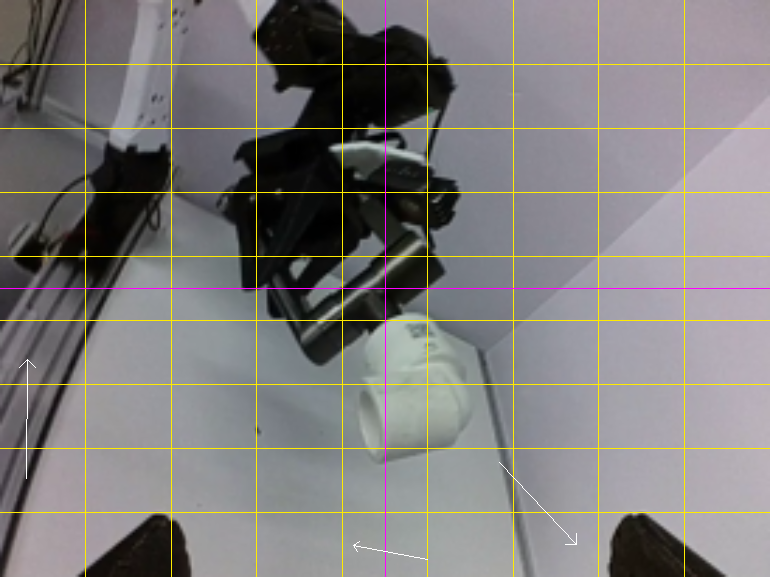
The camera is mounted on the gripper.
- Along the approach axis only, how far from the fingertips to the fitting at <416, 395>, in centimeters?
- 9.0 cm
